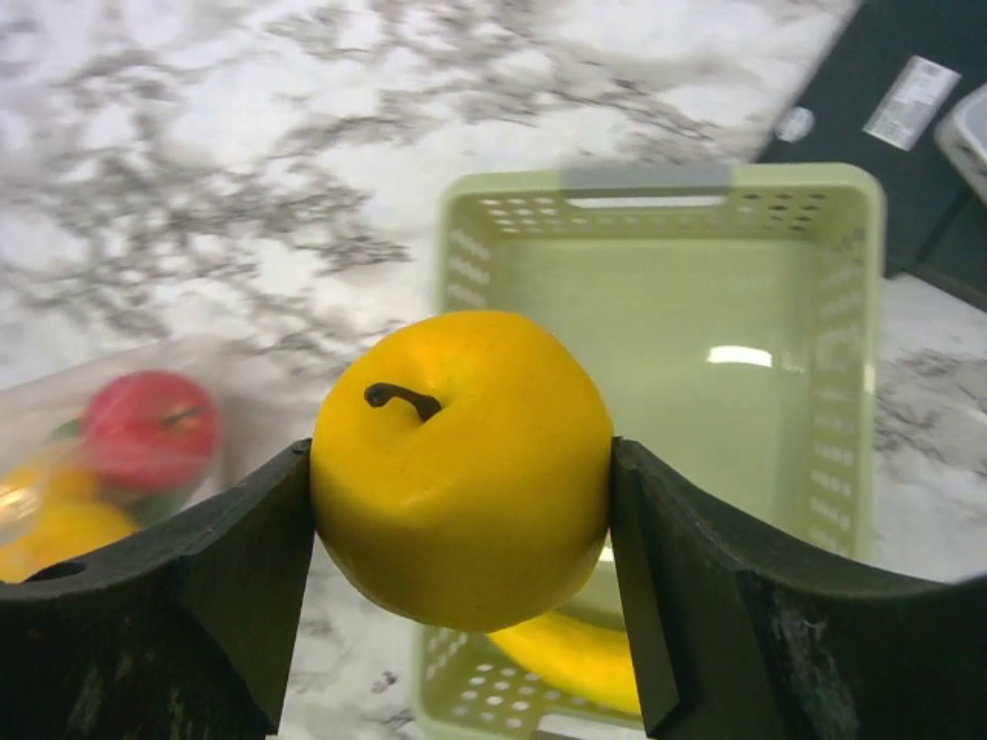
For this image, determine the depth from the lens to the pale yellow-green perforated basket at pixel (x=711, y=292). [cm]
It's 36.0 cm away.
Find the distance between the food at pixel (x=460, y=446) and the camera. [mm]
It's roughly 119 mm from the lens.
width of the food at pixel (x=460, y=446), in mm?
62 mm
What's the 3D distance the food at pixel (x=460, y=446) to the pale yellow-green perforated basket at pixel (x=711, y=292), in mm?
I get 283 mm.
